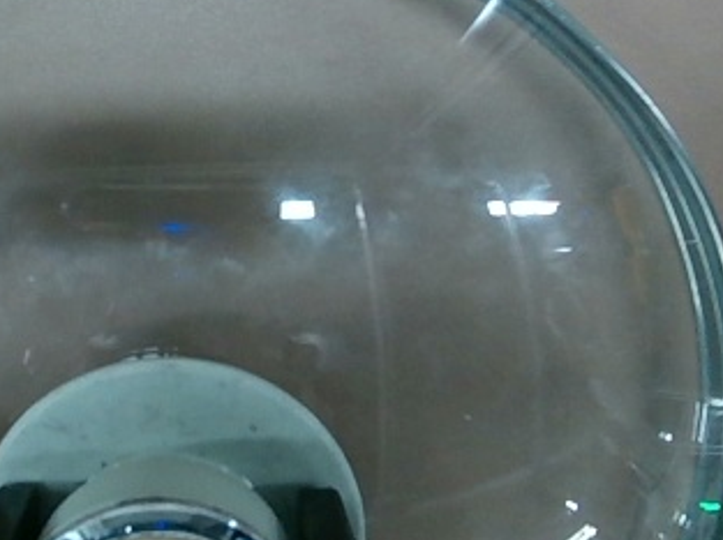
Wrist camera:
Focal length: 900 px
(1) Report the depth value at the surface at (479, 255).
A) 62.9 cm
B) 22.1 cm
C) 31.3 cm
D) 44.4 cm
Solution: B) 22.1 cm
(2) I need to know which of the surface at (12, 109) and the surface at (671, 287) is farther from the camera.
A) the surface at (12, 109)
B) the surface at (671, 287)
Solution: B) the surface at (671, 287)
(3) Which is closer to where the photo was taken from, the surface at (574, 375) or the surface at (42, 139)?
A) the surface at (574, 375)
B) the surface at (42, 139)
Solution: B) the surface at (42, 139)
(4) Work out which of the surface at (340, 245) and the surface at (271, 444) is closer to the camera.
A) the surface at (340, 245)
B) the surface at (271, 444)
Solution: B) the surface at (271, 444)
